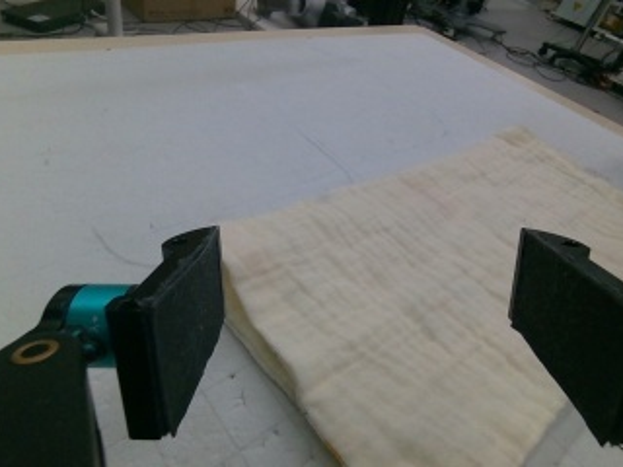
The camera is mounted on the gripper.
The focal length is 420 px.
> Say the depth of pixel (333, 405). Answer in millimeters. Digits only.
153
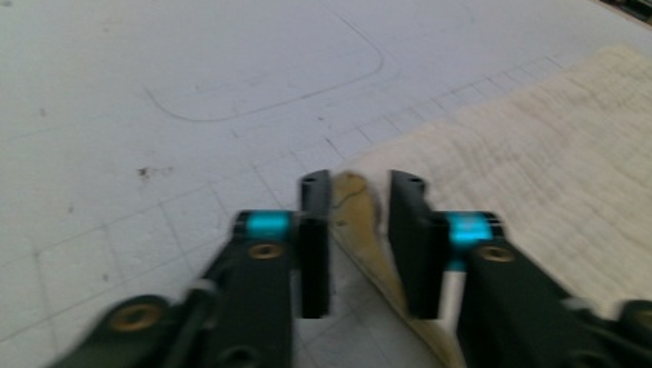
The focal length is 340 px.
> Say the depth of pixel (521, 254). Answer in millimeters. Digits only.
69
